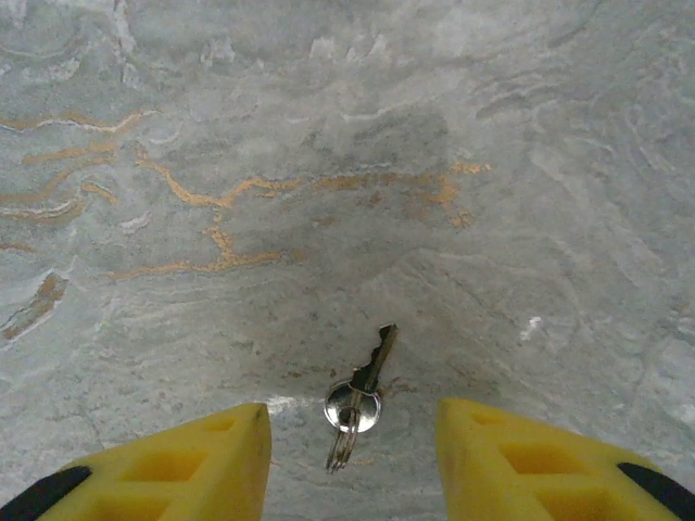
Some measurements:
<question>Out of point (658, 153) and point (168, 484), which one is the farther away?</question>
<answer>point (658, 153)</answer>
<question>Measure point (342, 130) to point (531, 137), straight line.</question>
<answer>about 0.040 meters</answer>
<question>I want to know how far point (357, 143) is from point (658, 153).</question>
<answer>about 0.063 meters</answer>
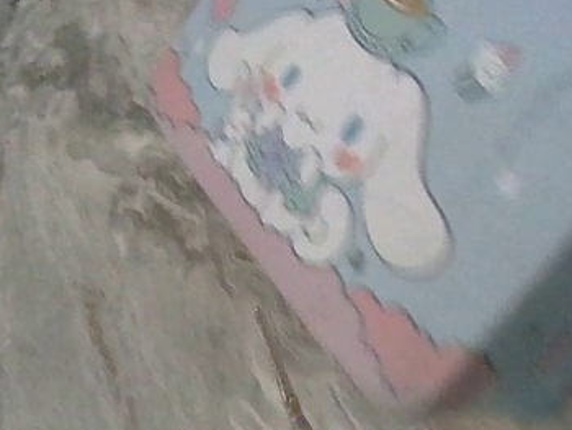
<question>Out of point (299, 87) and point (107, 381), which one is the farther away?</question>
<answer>point (107, 381)</answer>
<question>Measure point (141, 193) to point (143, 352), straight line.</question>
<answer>about 0.095 meters</answer>
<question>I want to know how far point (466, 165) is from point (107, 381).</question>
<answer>about 0.262 meters</answer>
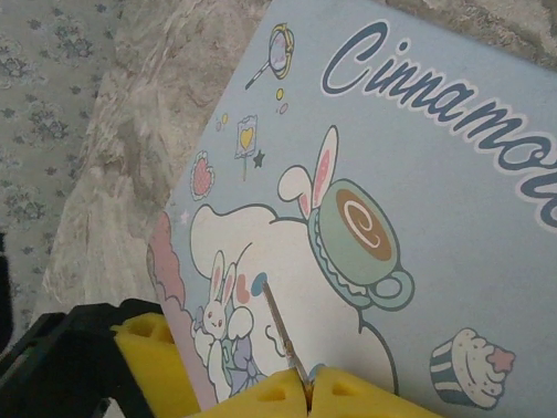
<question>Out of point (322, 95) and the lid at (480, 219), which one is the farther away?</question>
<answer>point (322, 95)</answer>
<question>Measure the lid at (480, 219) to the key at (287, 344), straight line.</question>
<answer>about 0.057 meters</answer>
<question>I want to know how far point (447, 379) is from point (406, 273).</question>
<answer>about 0.023 meters</answer>
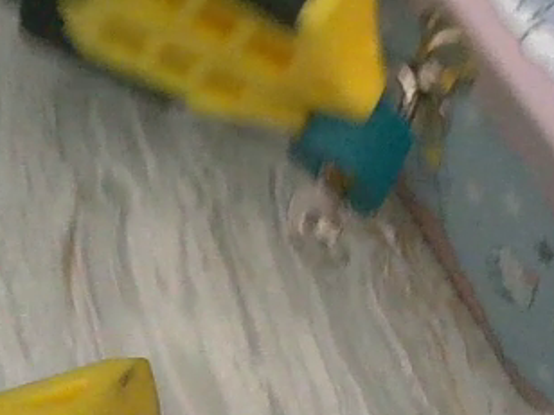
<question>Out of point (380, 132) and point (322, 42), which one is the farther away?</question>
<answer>point (380, 132)</answer>
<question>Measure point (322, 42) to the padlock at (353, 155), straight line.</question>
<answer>about 0.029 meters</answer>
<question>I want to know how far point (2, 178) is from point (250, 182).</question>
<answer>about 0.066 meters</answer>
